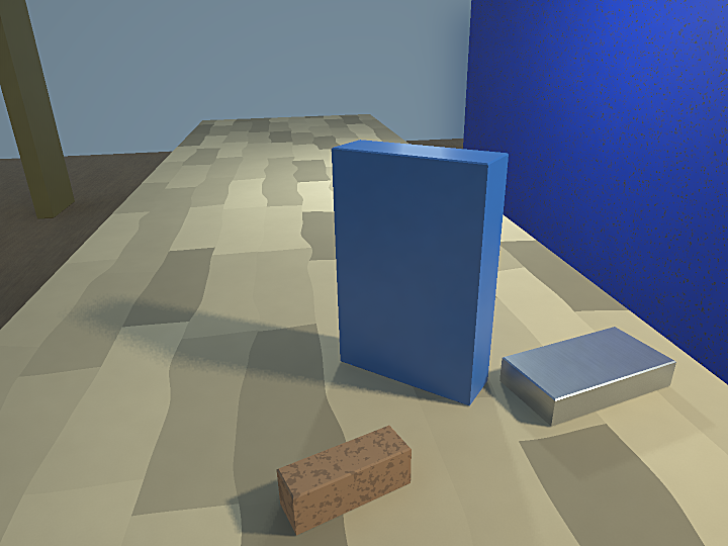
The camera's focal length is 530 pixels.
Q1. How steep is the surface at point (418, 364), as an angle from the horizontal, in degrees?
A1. 90

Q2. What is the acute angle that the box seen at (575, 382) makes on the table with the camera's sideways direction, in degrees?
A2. 23

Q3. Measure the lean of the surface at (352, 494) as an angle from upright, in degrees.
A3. 0

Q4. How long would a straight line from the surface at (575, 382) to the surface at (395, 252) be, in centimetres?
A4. 13.2

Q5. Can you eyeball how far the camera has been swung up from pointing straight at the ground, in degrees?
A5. 66

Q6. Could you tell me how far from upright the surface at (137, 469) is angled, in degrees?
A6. 90

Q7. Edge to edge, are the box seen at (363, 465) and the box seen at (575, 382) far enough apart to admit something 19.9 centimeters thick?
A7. no

